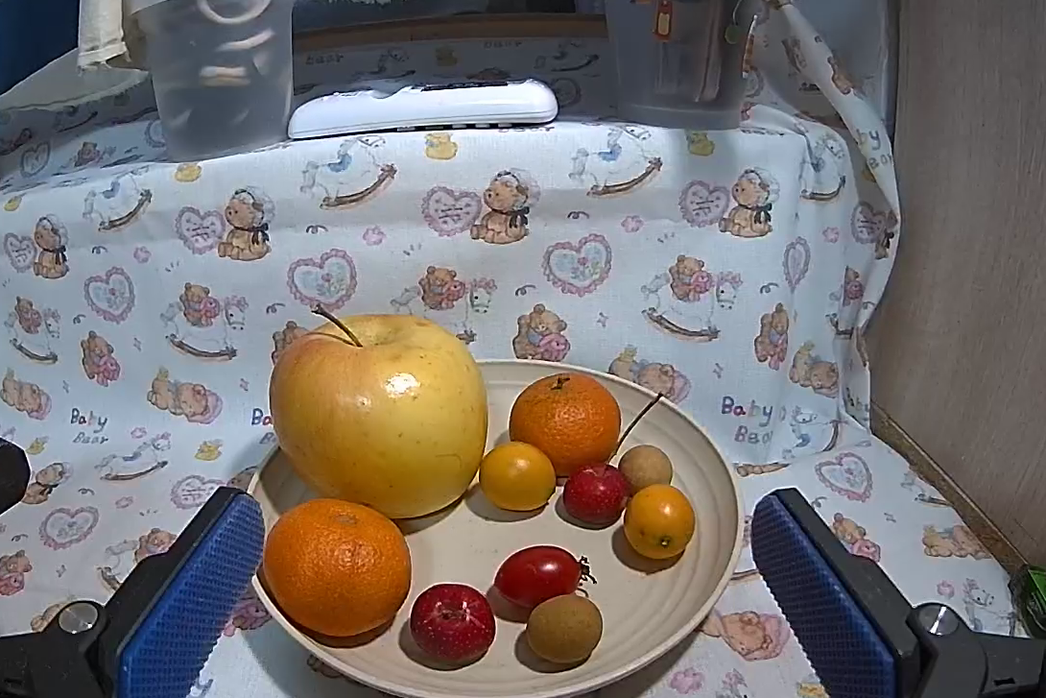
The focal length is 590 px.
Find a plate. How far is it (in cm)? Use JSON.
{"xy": [650, 603], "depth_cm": 19.0}
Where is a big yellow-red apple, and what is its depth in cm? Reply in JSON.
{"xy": [383, 421], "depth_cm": 20.1}
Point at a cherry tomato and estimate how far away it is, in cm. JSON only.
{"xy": [543, 572], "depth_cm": 18.5}
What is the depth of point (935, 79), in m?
0.232
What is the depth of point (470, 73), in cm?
39.1
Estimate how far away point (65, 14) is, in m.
0.252
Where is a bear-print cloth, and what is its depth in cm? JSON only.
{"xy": [111, 308], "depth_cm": 28.3}
